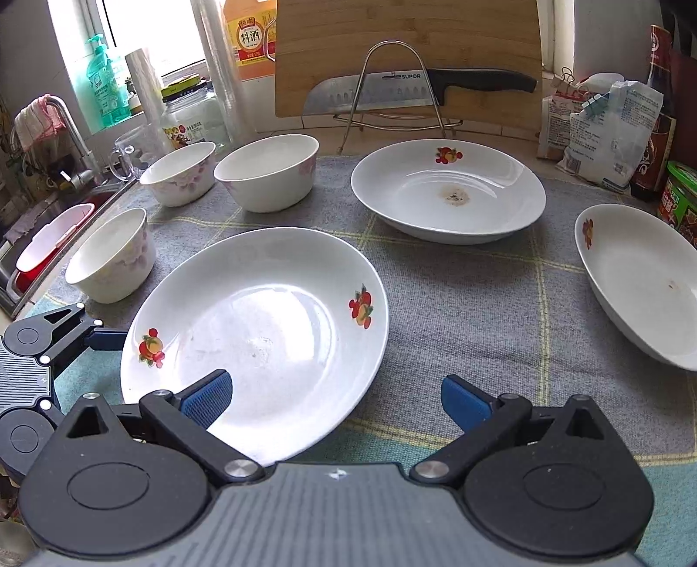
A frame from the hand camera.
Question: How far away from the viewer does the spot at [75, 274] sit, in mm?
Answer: Roughly 252 mm.

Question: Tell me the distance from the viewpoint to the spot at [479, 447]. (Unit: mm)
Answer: Roughly 62 mm.

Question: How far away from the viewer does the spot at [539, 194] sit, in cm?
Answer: Roughly 23.8 cm.

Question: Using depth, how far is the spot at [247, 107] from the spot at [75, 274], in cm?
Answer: Roughly 38.0 cm.

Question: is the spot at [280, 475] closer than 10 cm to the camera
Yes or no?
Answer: Yes.

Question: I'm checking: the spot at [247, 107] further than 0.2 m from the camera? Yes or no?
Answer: Yes.

